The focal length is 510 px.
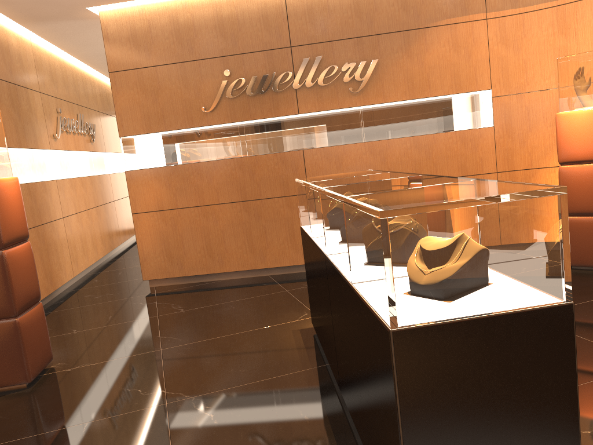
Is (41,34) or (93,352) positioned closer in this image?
(93,352)

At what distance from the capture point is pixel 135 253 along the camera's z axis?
9.13m

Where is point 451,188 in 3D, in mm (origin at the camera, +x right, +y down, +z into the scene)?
(588, -130, 1944)

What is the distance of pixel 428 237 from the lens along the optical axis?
5.14 feet

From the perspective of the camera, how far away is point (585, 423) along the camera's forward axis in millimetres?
2431

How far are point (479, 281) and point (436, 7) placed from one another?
4.80 metres

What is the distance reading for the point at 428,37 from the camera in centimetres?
563

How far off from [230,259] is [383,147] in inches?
87.7

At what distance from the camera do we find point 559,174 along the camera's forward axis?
15.9 ft

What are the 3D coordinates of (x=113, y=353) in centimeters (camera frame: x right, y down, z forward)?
(-148, 106, 416)

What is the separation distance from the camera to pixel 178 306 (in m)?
5.32

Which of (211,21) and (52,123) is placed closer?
(211,21)

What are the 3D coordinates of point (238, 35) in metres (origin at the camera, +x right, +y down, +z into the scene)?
(-0.65, -2.11, 5.79)

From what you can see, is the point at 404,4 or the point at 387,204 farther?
the point at 404,4

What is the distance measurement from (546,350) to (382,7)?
15.9 feet

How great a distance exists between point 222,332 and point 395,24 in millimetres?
3777

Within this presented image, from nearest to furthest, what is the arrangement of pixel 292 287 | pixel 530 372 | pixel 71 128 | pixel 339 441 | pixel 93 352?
pixel 530 372, pixel 339 441, pixel 93 352, pixel 292 287, pixel 71 128

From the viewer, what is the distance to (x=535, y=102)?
5575mm

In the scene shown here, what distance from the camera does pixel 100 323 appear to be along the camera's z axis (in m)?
5.05

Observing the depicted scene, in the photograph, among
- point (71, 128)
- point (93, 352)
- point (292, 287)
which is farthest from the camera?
point (71, 128)

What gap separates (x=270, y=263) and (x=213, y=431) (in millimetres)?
3442

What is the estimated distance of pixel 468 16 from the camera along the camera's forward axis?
18.3 feet

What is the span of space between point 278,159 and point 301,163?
27cm
